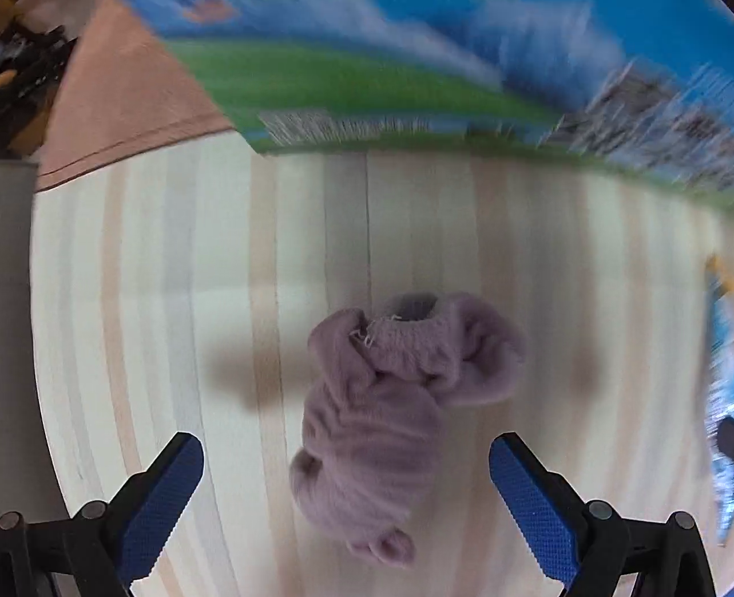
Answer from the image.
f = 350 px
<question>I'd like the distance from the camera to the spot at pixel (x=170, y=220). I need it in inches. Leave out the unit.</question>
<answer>5.2</answer>
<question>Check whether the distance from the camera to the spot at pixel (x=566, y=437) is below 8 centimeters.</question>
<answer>nope</answer>
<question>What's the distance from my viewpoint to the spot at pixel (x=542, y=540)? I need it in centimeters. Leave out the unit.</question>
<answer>6.4</answer>
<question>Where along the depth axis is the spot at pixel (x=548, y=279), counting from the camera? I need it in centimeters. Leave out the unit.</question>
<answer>12.9</answer>
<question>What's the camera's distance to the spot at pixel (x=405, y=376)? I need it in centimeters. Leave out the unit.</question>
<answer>10.5</answer>
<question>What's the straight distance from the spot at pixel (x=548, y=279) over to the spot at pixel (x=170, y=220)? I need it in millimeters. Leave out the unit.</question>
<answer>159</answer>
